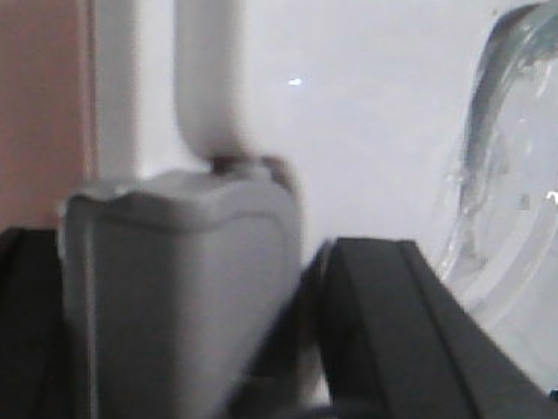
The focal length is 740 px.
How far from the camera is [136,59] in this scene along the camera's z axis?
0.302 feet

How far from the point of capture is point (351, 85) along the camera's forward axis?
0.12 metres

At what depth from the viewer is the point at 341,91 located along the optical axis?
0.378 ft

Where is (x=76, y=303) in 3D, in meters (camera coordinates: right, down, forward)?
(-0.024, 0.011, 0.089)

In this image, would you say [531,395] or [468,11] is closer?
[531,395]

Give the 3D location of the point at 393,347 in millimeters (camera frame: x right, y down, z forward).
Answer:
(12, 15, 86)

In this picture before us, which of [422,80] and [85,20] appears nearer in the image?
[85,20]

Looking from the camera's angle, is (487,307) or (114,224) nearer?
(114,224)

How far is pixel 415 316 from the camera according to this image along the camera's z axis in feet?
0.30

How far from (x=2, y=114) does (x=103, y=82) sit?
20 mm

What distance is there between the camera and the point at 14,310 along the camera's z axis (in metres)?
0.09

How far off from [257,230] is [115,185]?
0.78 inches

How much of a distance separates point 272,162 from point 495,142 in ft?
0.38

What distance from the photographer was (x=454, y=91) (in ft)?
0.56

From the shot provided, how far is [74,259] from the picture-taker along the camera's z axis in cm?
8.7

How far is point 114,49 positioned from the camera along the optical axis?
91mm

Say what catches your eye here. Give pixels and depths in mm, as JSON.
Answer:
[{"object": "grey latch", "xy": [177, 325], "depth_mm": 87}]

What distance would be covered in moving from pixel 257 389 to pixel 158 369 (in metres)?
0.02
